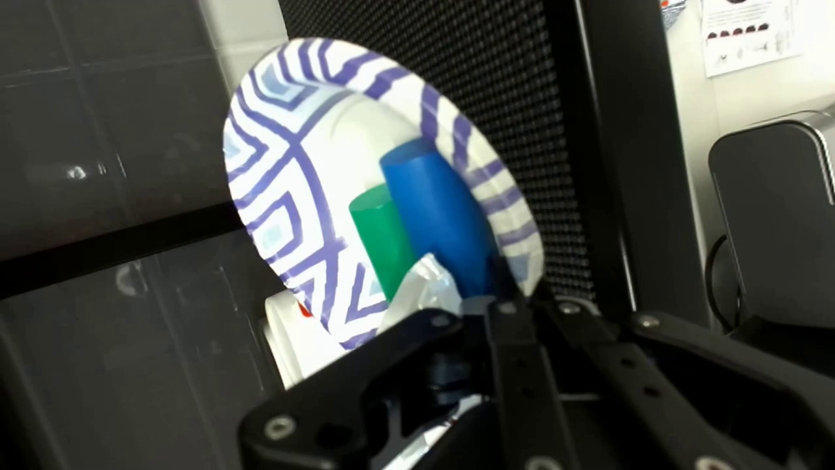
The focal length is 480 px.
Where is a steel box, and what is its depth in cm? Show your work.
Position in the image: (773, 215)
Opposite edges: (761, 125), (811, 326)
Size in the image = sqrt((811 - 761)**2 + (326 - 125)**2) = 207 px
Physical size ~ 23.8 cm
Distance = focal length * physical size / size in the image = 480 * 23.8 / 207 = 55.2 cm
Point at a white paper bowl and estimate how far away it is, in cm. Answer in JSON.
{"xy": [280, 176], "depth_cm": 20.4}
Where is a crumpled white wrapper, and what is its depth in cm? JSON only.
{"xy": [427, 288], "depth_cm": 15.5}
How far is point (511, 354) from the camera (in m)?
0.099
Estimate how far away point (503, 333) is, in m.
0.111
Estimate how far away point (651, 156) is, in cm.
19.5
